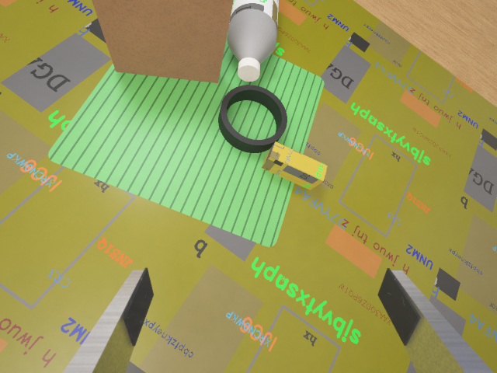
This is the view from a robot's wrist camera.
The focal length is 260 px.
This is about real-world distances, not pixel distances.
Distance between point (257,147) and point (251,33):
14.8 centimeters
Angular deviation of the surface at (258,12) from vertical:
89 degrees
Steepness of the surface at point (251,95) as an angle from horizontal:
90 degrees
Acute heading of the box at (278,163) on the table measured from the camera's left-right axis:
21 degrees
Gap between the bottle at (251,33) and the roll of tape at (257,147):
0.7 centimeters
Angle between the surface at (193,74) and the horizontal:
90 degrees
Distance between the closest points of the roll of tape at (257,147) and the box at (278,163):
0.5 centimeters
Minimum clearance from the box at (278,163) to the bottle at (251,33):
9.9 centimeters
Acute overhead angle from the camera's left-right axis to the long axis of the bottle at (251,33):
85 degrees
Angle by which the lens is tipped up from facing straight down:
22 degrees
